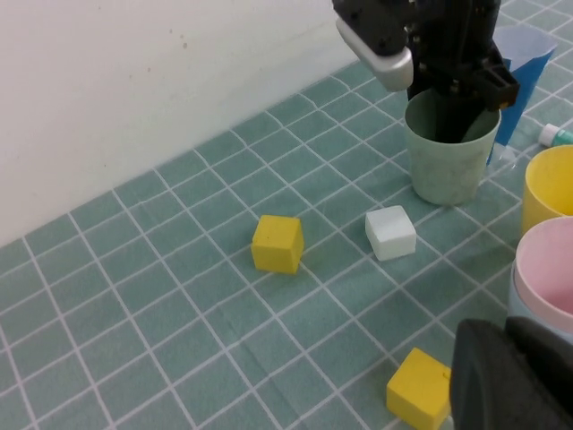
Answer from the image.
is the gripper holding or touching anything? I can't see it clearly gripping anything, though a black part at the top reaches to the mouth of the grey-green cup.
Is the surface at (357,403) more in the foreground than the surface at (80,91)? Yes
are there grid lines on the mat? Yes, pale grid lines.
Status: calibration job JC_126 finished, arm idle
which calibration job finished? JC_126
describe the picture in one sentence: A green gridded mat holds a few small yellow and white blocks, with several colored cups on the right and black gripper parts at the top and bottom right.
Checking: how far is the surface at (145,310) from my camera right now? In inches, please. No need to be exact. In this image, the depth of the surface at (145,310) is roughly 19 in.
Of the green cup located at (448,160) and the pink cup located at (548,273), which lies nearer to the camera? For the green cup located at (448,160) versus the pink cup located at (548,273), closer to the camera is the pink cup.
How far is it from the green cup located at (448,160) over to the surface at (80,91)? In inches, please. No need to be exact. distance from the green cup located at (448,160) to the surface at (80,91) is roughly 14 in
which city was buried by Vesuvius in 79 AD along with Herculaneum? Pompeii
